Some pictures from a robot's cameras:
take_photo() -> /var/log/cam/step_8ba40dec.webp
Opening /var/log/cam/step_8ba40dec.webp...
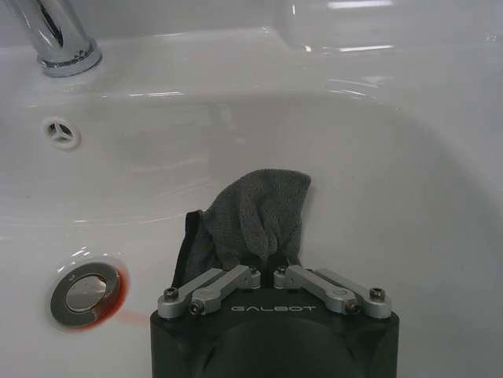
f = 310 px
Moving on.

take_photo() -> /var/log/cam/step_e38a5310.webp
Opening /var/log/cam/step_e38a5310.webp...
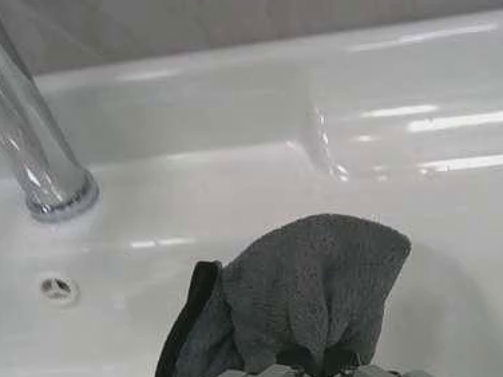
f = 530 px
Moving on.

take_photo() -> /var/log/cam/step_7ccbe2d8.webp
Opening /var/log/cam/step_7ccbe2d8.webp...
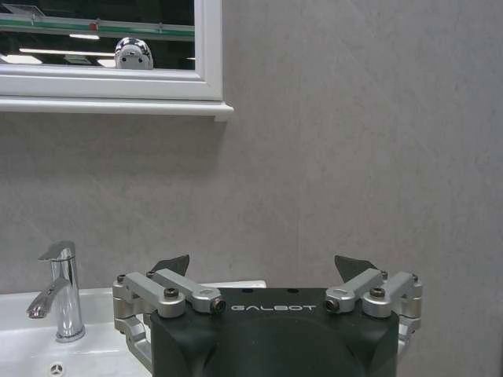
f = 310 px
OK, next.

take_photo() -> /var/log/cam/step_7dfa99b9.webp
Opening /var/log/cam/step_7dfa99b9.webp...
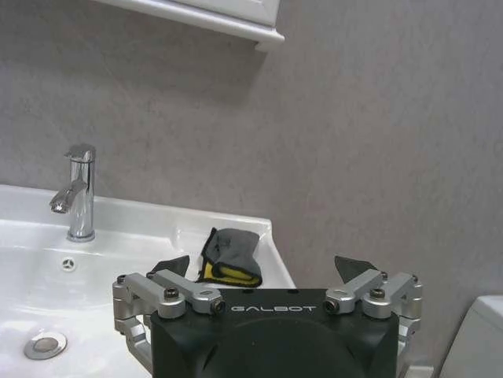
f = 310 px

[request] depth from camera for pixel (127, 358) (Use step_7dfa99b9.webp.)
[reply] 20.3 inches
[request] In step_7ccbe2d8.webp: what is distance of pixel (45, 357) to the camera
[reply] 21.4 inches
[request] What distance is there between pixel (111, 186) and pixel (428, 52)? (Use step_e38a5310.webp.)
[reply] 9.3 inches
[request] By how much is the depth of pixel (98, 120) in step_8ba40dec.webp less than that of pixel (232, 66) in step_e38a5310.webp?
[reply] 5.3 inches
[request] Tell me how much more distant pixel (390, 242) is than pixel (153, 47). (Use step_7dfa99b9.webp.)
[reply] 8.4 inches
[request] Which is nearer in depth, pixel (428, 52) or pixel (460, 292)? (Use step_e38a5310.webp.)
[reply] pixel (460, 292)
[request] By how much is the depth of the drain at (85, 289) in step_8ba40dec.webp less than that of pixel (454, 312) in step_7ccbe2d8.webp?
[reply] 20.3 inches
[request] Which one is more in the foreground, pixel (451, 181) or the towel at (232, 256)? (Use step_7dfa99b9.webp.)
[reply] the towel at (232, 256)
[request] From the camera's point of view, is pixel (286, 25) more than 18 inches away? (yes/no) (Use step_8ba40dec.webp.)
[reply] no
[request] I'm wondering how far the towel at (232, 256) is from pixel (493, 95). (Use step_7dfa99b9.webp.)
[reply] 27.9 inches
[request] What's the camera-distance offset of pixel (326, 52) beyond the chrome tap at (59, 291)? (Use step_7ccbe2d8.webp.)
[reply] 4.9 inches
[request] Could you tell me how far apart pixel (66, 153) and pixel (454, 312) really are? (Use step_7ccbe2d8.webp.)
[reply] 39.0 inches
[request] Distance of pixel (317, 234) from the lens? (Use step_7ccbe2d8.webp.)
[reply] 27.7 inches
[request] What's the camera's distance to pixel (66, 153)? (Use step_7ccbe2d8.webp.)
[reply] 24.1 inches
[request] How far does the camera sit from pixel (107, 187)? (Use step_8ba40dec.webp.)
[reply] 10.4 inches
